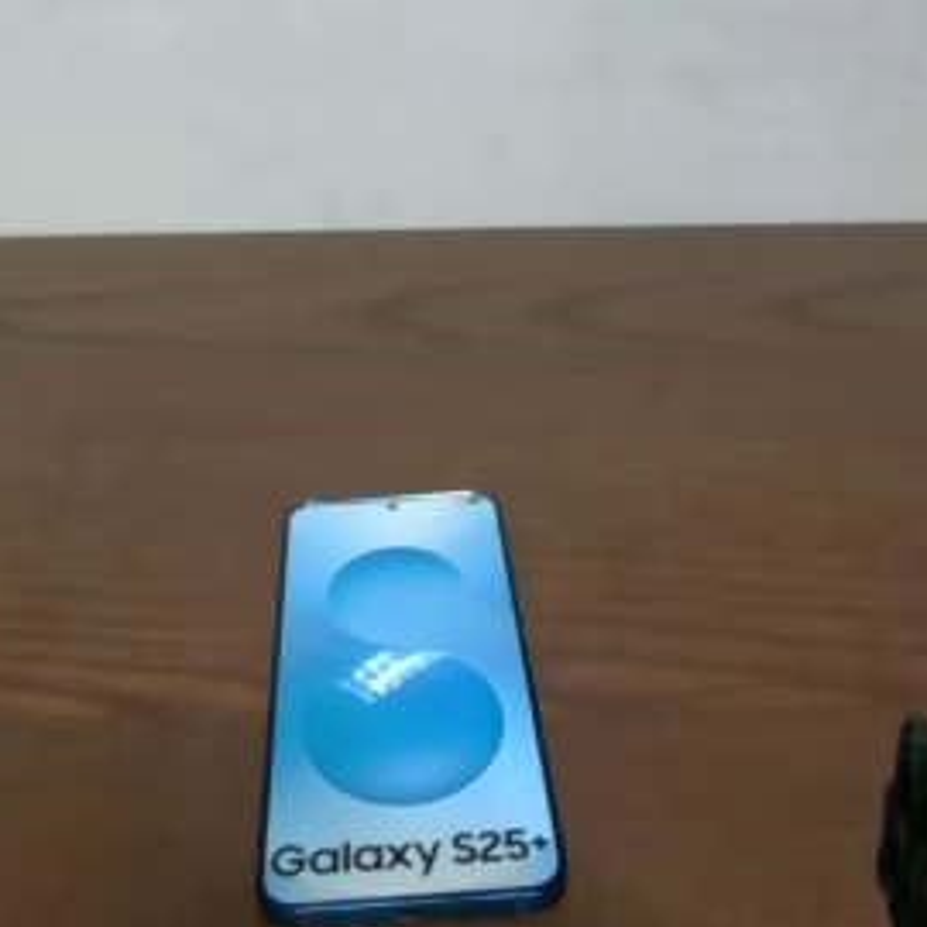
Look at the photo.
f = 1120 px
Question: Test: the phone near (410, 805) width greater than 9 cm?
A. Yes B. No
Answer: B

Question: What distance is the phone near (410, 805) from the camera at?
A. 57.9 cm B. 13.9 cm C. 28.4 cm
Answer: C

